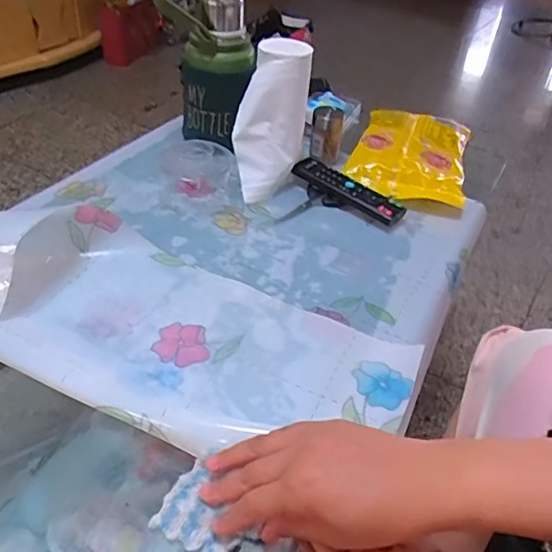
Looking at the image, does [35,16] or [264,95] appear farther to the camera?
[35,16]

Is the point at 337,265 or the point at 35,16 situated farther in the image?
the point at 35,16

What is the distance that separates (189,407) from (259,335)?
11.0 centimetres

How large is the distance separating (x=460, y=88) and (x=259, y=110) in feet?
6.550

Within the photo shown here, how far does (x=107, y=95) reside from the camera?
1859 millimetres

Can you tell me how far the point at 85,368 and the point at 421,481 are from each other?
1.012ft

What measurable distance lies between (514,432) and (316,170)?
0.425m

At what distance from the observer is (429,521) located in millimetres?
327

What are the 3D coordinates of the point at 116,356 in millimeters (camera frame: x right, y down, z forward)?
(-149, 75, 516)

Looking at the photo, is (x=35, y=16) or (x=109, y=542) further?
(x=35, y=16)

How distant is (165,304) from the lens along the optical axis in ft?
1.899

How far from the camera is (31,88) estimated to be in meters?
1.839

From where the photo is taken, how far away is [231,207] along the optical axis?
28.37 inches

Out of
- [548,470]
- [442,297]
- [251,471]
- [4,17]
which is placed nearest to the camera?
[548,470]

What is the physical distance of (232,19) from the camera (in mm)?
726

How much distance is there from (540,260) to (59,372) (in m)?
1.369

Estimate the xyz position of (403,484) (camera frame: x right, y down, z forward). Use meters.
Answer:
(0.076, 0.125, 0.330)

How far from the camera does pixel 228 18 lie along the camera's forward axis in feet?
2.376

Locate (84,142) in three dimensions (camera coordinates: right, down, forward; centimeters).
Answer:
(-56.0, -39.1, 161.9)

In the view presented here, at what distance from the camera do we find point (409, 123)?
2.683ft

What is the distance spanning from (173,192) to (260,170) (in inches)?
4.55

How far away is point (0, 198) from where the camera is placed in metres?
1.409

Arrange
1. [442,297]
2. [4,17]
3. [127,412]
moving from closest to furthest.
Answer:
[127,412], [442,297], [4,17]
